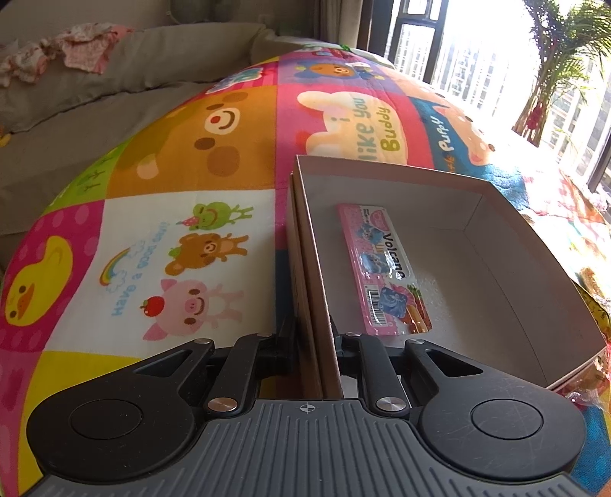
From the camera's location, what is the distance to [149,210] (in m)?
0.264

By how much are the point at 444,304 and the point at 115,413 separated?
0.203 m

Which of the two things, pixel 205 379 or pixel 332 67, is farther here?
pixel 332 67

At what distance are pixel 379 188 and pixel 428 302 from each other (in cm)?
10.2

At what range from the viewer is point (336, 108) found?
0.331 m

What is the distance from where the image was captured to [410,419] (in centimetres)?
5.6

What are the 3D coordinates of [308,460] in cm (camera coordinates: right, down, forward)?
(0.0, 3.9, 4.3)

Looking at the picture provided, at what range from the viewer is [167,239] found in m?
0.241

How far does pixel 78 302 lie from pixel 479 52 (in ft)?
10.068

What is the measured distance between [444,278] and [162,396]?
0.212m

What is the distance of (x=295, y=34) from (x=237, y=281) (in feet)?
4.067

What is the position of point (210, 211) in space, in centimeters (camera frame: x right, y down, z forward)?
(-9.6, -4.1, 27.3)

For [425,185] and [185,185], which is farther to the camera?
[185,185]

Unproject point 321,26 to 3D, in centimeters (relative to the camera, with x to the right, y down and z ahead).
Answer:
(6.2, -93.1, 91.5)

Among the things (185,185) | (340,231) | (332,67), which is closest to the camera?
(340,231)

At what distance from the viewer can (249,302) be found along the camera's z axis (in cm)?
18.7

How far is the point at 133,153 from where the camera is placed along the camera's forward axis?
28.8 centimetres

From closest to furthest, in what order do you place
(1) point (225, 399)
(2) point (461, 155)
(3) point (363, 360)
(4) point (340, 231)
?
1. (1) point (225, 399)
2. (3) point (363, 360)
3. (4) point (340, 231)
4. (2) point (461, 155)

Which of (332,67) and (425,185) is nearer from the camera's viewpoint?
(425,185)

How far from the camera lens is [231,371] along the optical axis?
0.240ft

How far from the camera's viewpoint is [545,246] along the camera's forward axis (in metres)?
0.162

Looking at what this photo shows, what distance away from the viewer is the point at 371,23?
912 millimetres

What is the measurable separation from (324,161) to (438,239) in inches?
5.02
